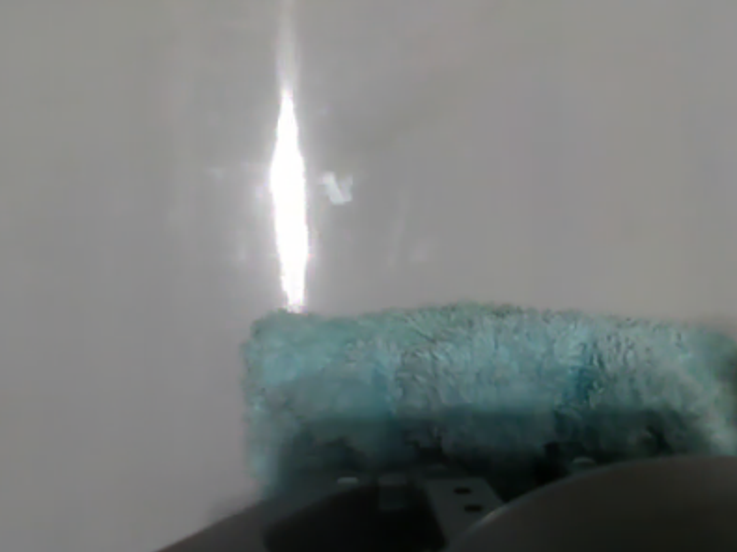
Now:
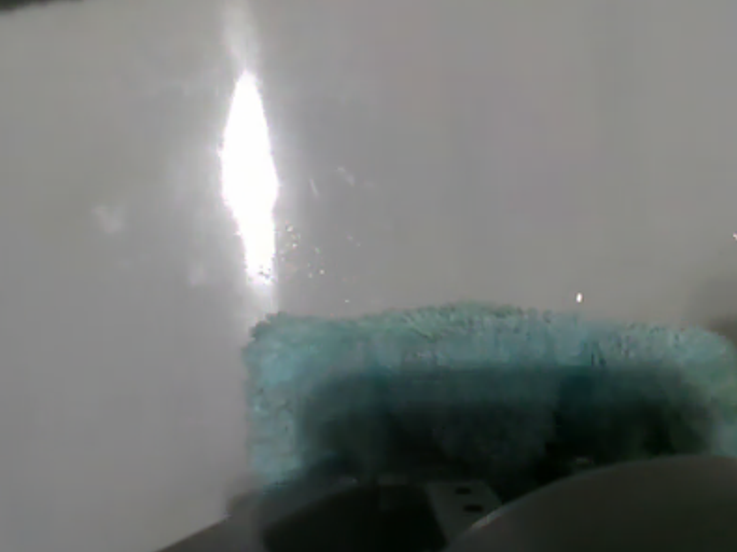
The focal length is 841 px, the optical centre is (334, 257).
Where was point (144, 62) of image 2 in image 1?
[383, 40]
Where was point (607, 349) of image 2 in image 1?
moved
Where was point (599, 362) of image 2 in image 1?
moved
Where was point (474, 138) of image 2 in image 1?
[709, 147]
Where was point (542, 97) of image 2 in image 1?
out of view
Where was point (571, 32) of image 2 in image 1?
out of view
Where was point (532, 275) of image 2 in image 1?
out of view
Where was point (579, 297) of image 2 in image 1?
out of view
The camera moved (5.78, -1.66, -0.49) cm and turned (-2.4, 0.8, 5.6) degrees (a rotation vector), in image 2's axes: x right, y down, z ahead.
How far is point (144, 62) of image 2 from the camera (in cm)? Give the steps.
Match in image 1: (383, 40)
Lens distortion: small
Corrected for the turn = (383, 40) rotated by (2.4, -0.8, -5.6) degrees = (348, -1)
Shift in x = 348 - 144 = 204 px
Pixels from centre = 348 - 334 = 14 px
Depth = (focal length * move right - pixels from centre * move ahead) / shift = (841 * 5.78 - 14 * (-0.49)) / 204 = (4860.98 - (-6.86)) / 204 = 4867.84 / 204 = 23.9 cm
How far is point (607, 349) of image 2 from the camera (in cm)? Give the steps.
Match in image 1: it moved, so can't triangulate
Depth ≈ 16.0 cm
